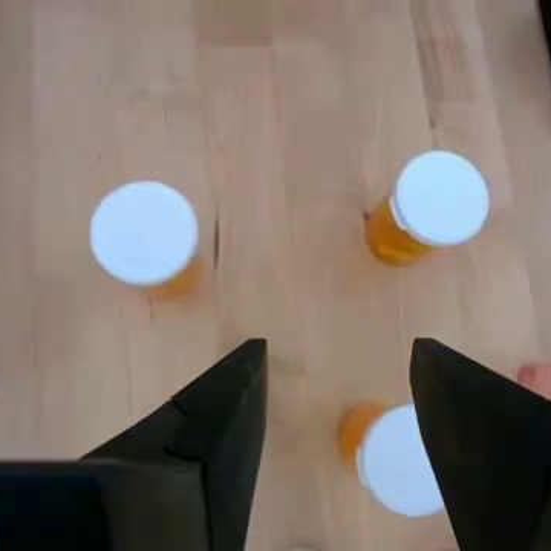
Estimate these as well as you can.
1. Please report the distance between the lens and the white cap near [143, 222]. Measure in centimeters.
Close to 20.4 cm.
2. What's the white cap near [143, 222]'s width (centimeters)?
I'd put it at 4.3 cm.
